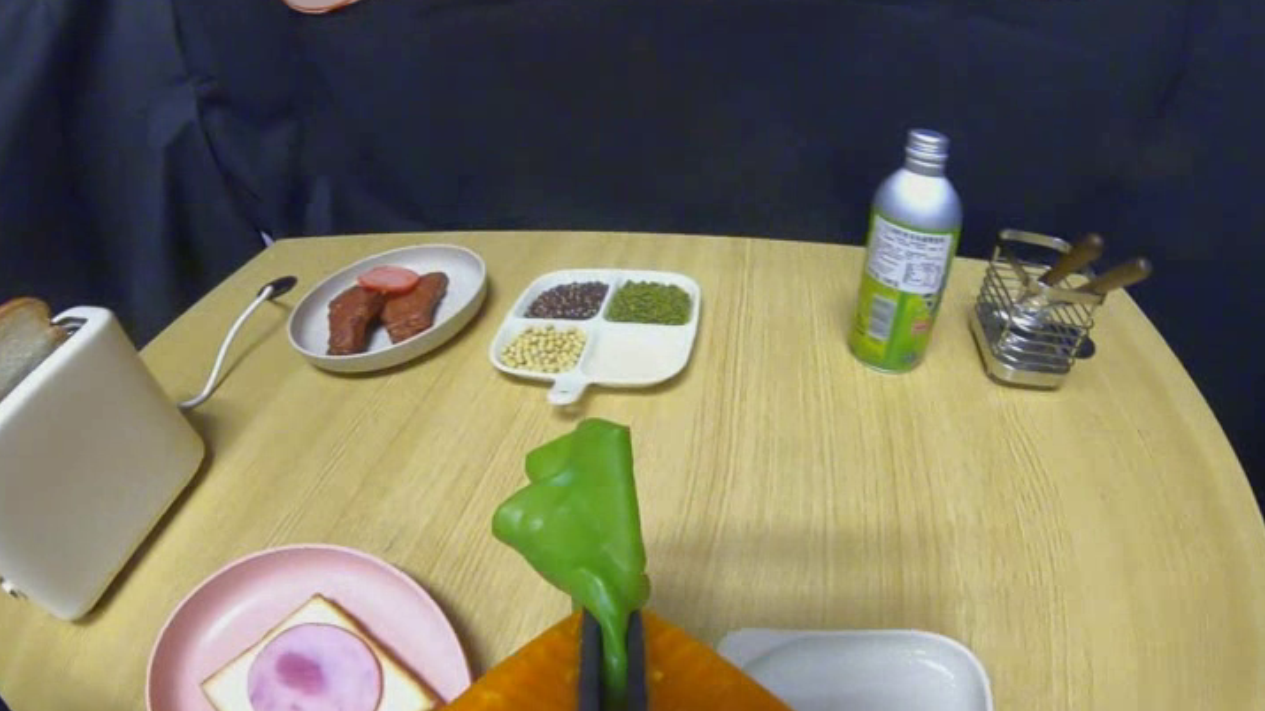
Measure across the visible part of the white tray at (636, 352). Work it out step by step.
Physical span ≈ 16.6 cm
Edges: (491, 341), (696, 332)
Span in the image = √((696 − 491)² + (341 − 332)²) = 205 px
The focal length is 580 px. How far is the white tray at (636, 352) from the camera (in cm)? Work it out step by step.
Distance from the camera = focal length × physical span ÷ span in the image = 580 × 16.6 ÷ 205 = 47.0 cm
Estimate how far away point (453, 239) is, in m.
0.691
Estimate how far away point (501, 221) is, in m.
0.831
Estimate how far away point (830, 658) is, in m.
0.235
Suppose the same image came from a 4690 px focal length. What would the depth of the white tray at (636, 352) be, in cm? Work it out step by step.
Distance from the camera = focal length × physical span ÷ span in the image = 4690 × 16.6 ÷ 205 = 379.8 cm
